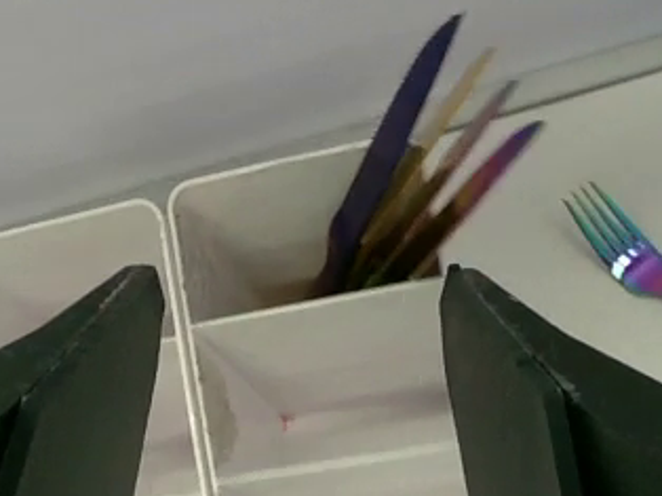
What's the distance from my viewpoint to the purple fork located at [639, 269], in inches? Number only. 15.2
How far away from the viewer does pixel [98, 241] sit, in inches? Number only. 12.6
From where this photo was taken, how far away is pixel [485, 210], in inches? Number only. 16.6
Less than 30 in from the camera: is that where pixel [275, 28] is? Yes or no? yes
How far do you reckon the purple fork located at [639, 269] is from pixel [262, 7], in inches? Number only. 8.4
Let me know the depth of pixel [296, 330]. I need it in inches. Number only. 12.2
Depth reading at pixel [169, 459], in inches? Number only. 14.5
